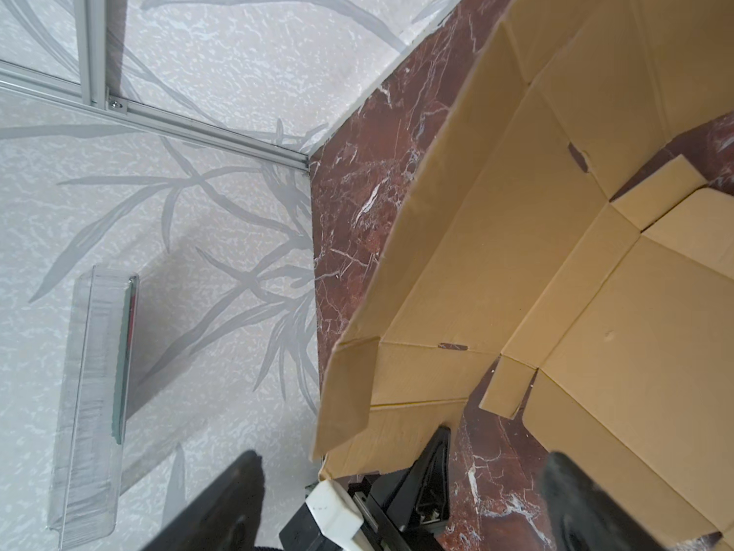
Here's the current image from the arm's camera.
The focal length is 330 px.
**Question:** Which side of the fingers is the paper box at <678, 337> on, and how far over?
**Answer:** Should be 21.8 centimeters to the right.

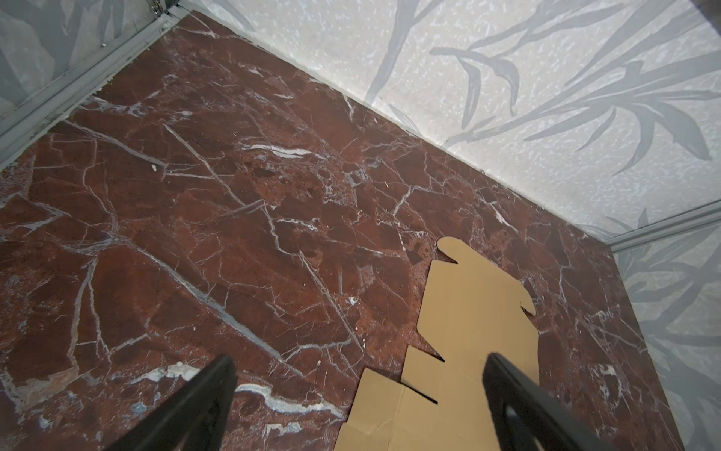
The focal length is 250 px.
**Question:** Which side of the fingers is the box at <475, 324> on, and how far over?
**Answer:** Should be 18.4 centimeters to the right.

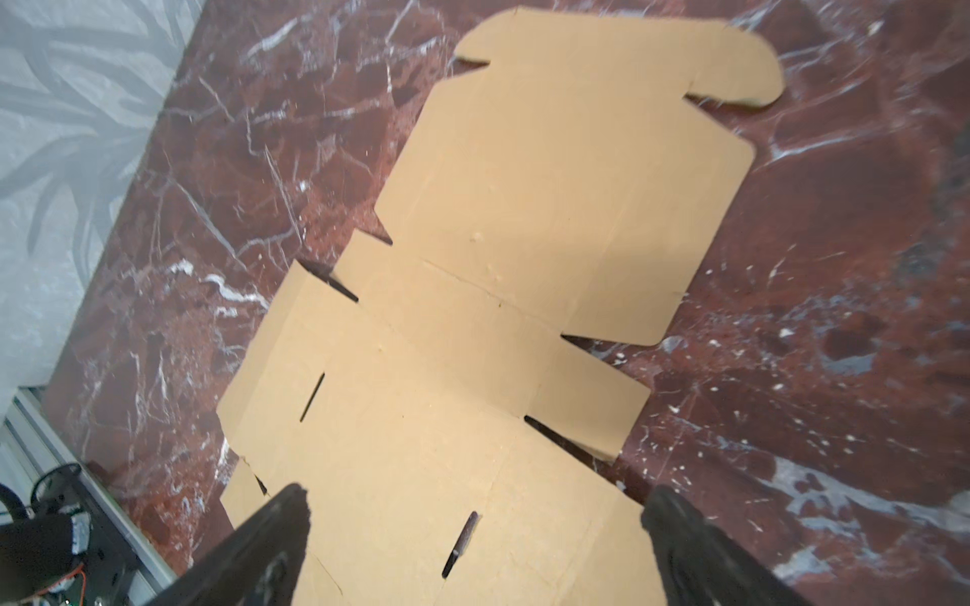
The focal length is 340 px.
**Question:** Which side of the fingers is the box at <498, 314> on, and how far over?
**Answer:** Should be 1.5 centimeters to the right.

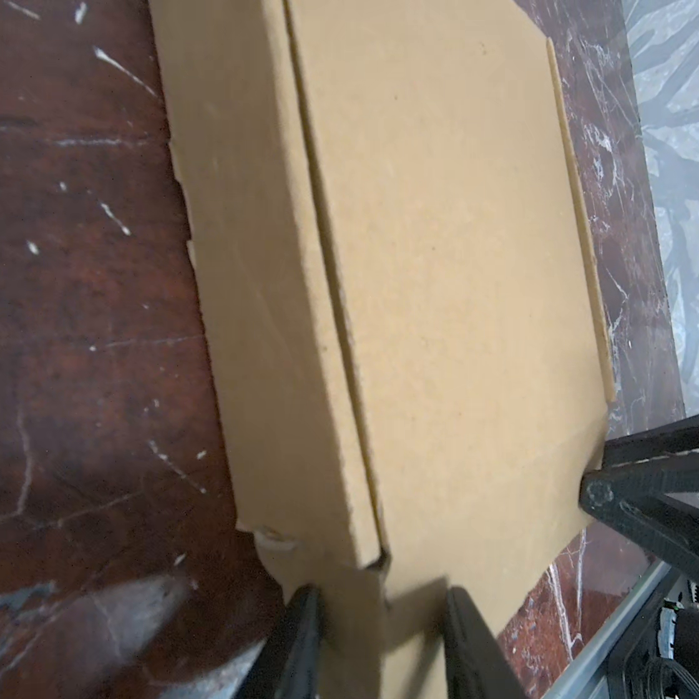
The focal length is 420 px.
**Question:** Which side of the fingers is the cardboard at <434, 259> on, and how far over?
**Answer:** Should be 1.3 centimeters to the right.

